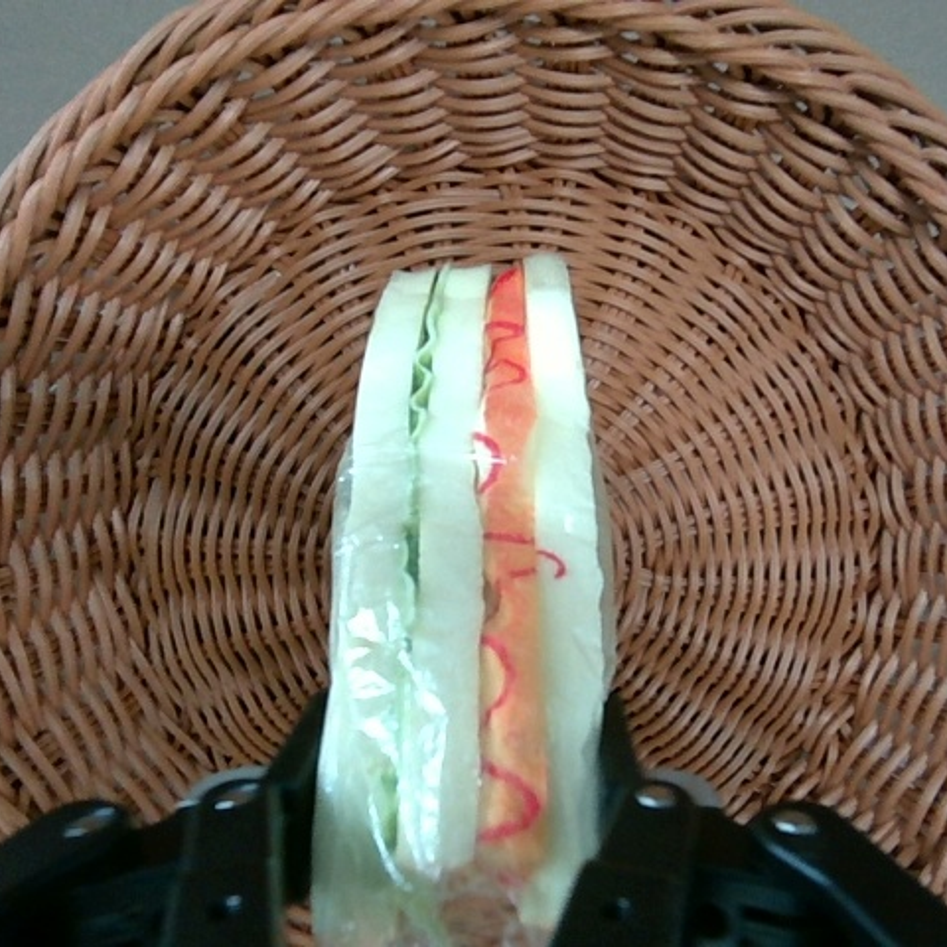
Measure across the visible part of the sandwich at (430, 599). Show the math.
True size ≈ 5.2 cm
Edges: (332, 594), (611, 611)
Size in the image = √((611 - 332)² + (611 - 594)²) = 280 px
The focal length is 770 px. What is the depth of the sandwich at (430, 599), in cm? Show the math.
Depth = focal length × true size / size in the image = 770 × 5.2 / 280 = 14.3 cm
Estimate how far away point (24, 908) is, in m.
0.09
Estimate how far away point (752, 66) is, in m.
0.16
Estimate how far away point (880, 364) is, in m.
0.21
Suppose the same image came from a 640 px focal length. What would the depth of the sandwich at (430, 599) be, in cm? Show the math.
Depth = focal length × true size / size in the image = 640 × 5.2 / 280 = 11.9 cm
